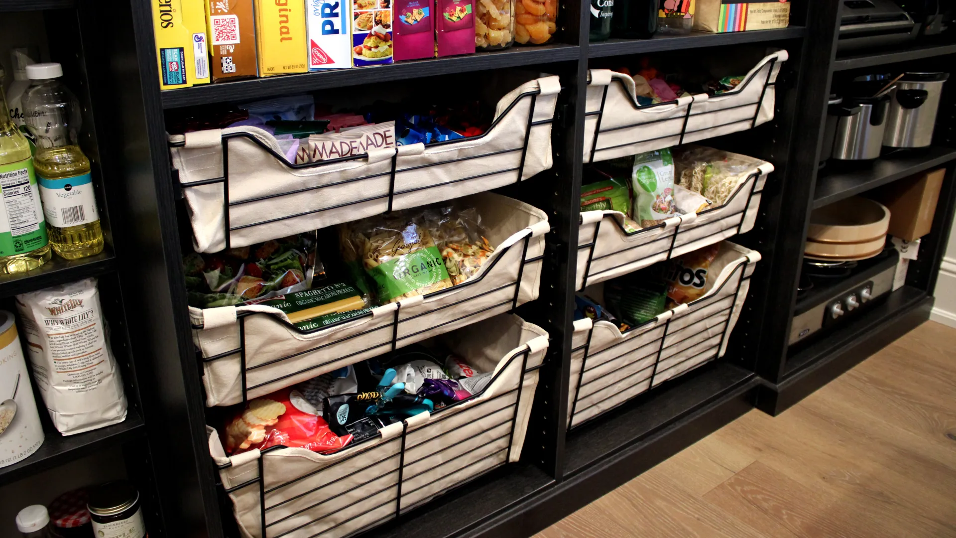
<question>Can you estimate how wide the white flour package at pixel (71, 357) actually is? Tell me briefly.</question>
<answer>Just about 0.12 m.</answer>
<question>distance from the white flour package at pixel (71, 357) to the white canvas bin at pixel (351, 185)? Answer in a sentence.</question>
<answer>It's about 0.48 m.</answer>
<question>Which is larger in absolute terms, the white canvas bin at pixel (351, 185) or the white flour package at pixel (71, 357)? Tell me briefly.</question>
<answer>Going with the white canvas bin.</answer>
